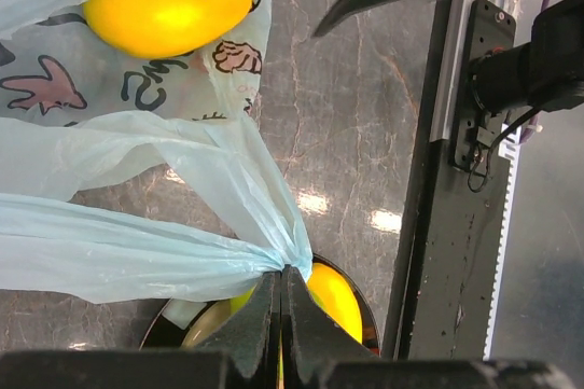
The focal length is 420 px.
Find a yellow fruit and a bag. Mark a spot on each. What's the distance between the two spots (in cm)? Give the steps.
Yellow fruit: pixel (158, 11), depth ≈ 27.7 cm
Bag: pixel (49, 114), depth ≈ 28.1 cm
Offset in the image plane ≈ 10.1 cm
Depth offset = 28.1 − 27.7 = 0.4 cm
Distance = √(offset in the image plane² + depth offset²) = √(10.1² + 0.4²) = 10.1 cm
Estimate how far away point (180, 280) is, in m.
0.161
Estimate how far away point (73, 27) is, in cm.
28.6
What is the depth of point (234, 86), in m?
0.298
